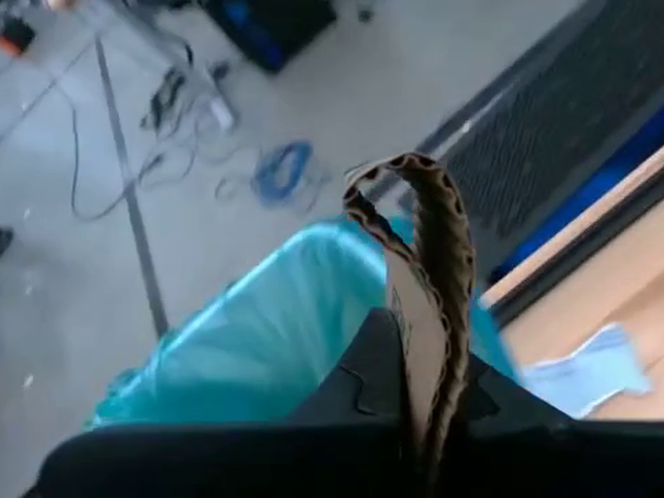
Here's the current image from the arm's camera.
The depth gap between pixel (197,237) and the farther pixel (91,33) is 6 ft.
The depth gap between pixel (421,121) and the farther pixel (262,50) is 2 ft.
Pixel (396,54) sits 6 ft from the camera.
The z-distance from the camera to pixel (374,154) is 6 ft.
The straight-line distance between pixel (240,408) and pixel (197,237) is 6 ft.
